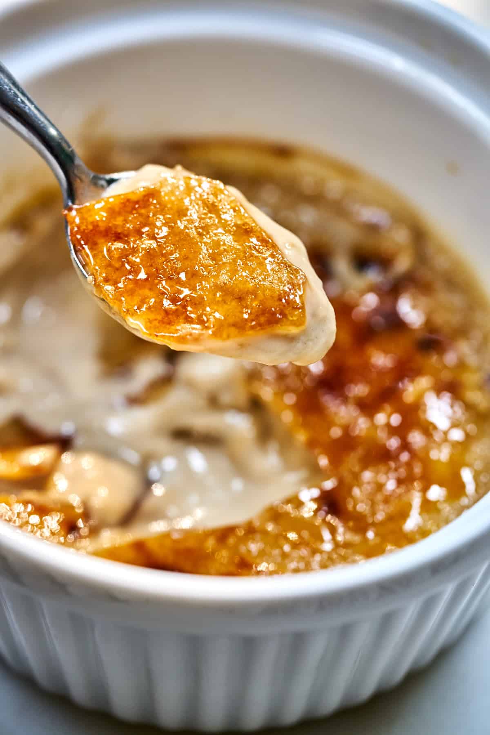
the caramelized sugar crust at column 186, row 262 vs point column 315, row 548 closest:
The caramelized sugar crust at column 186, row 262
point column 25, row 395 / the caramelized sugar crust at column 186, row 262 distance:
6.7 cm
point column 94, row 410 observed depth:
24.2 cm
